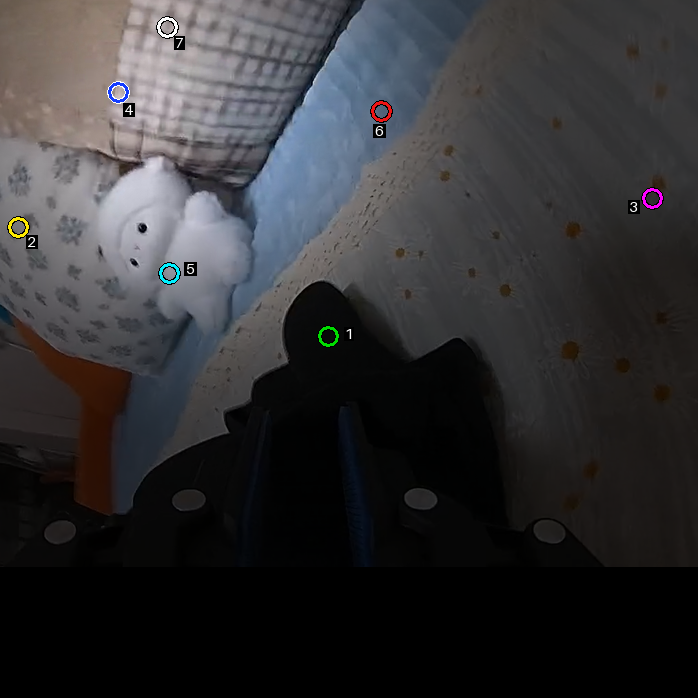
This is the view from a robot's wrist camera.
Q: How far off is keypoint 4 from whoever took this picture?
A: 10.4 inches.
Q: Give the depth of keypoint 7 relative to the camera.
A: Somewhere near 9.1 inches.
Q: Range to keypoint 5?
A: I'd say 14.4 inches.
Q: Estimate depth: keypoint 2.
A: Maybe 15.3 inches.
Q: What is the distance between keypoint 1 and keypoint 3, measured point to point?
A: Best guess: 5.2 inches.
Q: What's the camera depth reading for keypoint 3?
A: 3.6 inches, roughly.
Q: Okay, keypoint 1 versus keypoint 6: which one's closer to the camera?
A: It looks like keypoint 1 is nearer.
